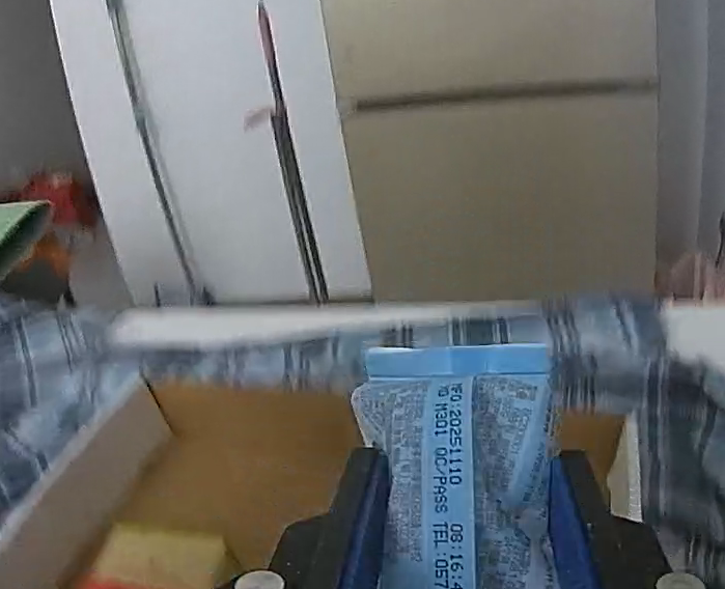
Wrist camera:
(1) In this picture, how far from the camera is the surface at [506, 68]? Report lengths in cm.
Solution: 93.7cm
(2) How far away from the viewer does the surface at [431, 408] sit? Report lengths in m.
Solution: 0.122m
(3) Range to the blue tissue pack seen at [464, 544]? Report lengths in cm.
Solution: 10.1cm
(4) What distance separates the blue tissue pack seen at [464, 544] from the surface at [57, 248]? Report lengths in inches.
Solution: 110.3in
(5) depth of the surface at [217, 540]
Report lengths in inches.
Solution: 9.4in
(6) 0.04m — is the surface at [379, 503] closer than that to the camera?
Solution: no
